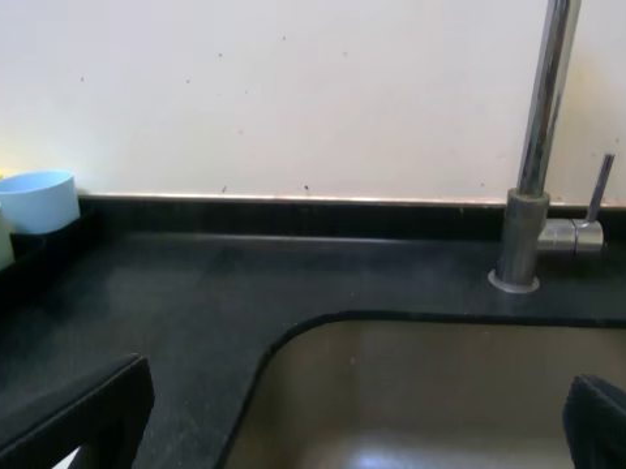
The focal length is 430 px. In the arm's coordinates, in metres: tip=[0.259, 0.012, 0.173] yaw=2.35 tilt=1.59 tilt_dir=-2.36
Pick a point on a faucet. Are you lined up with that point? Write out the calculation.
Faucet: at (543, 143)
Going straight down, the gripper lands: below the picture
Offset right in the picture ≈ 0.163 m
Offset up in the picture ≈ 0.323 m
Picture right, in the arm's axes = (cos(yaw), sin(yaw)) = (cos(2.35), sin(2.35)) = (-0.703, 0.711)
Picture up, in the arm's axes = (-sin(yaw), cos(yaw)) = (-0.711, -0.703)
Move = offset right * picture right + offset up * picture up = 0.163 * (-0.703, 0.711) + 0.323 * (-0.711, -0.703) = (-0.344, -0.111) m
New position = tip + move = (0.259, 0.012) + (-0.344, -0.111) = (-0.085, -0.099) m
Length of the move = sqrt((-0.344)^2 + (-0.111)^2) = 0.361 m
Lined up (within 0.02 m)? 0.361 >= 0.02, so no
